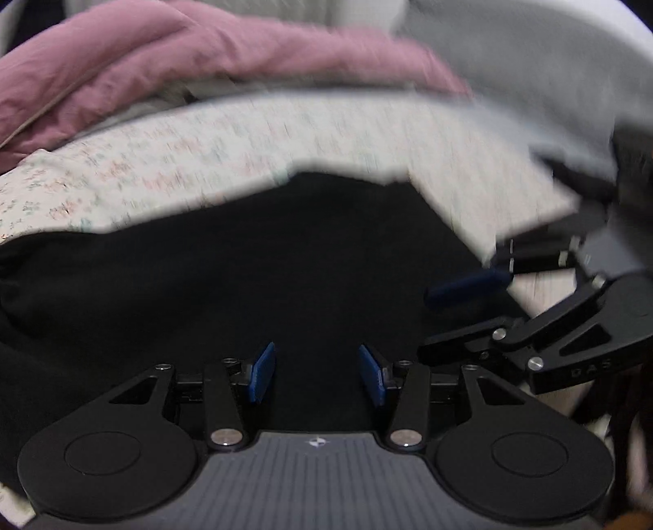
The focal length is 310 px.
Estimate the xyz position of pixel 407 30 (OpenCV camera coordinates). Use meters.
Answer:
(0.527, -1.471, 1.296)

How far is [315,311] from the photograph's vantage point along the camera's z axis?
20.2 cm

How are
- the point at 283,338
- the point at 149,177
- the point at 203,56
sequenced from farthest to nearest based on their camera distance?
1. the point at 203,56
2. the point at 149,177
3. the point at 283,338

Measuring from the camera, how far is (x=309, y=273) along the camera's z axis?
0.723 feet

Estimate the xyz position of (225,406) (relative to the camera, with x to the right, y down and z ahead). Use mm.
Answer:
(-25, 34, 73)

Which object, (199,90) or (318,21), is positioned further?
(318,21)

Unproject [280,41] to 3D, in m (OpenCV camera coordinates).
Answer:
(-0.097, -0.617, 0.610)

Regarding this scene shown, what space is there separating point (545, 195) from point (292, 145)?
0.490 metres

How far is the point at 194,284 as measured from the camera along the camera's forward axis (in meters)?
0.195

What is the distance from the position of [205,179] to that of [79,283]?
206 mm

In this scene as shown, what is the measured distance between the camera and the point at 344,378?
17.3 cm

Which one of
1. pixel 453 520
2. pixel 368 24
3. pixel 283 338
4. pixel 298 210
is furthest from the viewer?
pixel 368 24

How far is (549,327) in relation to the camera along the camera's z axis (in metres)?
0.099

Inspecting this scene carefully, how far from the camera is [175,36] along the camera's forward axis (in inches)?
18.87

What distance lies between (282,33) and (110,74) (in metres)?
0.460

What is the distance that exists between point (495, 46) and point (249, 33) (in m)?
1.133

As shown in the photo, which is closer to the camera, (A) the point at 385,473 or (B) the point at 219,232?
(A) the point at 385,473

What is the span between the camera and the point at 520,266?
15.1cm

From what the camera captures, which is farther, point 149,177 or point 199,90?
point 199,90

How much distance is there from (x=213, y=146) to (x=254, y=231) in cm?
26.1

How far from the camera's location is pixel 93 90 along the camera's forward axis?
428 millimetres

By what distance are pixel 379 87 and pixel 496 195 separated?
59.8cm

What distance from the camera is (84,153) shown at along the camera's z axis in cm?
38.3
